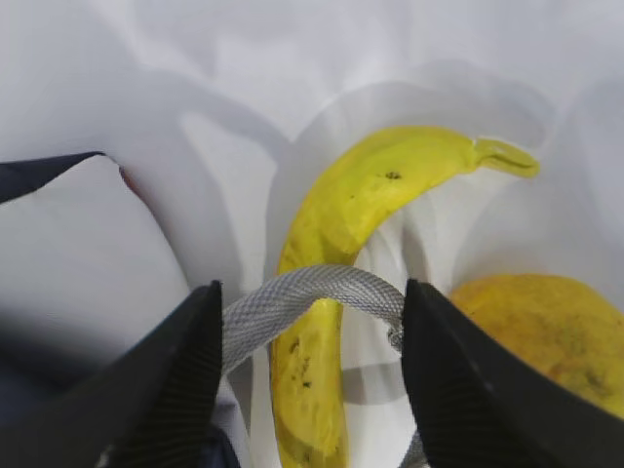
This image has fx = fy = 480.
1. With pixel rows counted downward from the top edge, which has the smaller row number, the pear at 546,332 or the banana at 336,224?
the banana
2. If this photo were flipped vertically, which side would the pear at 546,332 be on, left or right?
right
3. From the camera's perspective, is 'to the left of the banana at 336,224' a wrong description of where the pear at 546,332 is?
yes
